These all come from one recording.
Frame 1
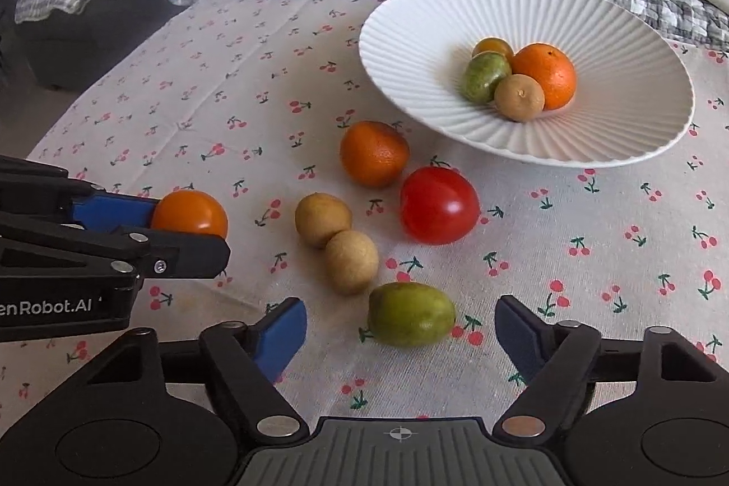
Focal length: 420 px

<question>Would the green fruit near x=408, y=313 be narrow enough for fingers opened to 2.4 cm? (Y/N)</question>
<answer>N</answer>
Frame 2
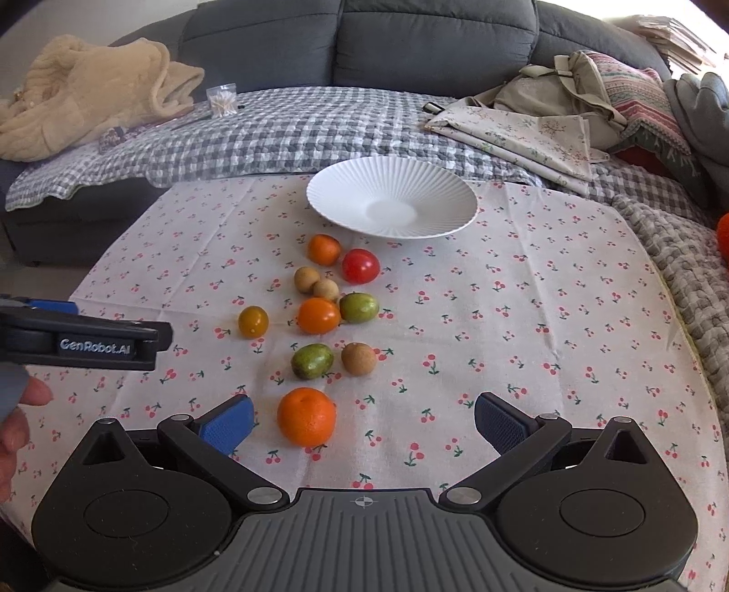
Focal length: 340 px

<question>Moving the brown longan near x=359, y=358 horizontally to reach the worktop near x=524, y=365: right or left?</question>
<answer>right</answer>
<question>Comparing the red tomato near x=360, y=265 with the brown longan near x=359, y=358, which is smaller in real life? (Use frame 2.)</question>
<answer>brown longan</answer>
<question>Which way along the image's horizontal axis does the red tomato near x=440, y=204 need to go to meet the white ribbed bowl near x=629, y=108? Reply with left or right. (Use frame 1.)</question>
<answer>right</answer>
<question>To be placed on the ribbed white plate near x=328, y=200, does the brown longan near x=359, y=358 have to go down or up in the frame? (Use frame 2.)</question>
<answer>up</answer>
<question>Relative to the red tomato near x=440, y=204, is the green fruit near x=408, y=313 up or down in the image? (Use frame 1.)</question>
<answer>down</answer>
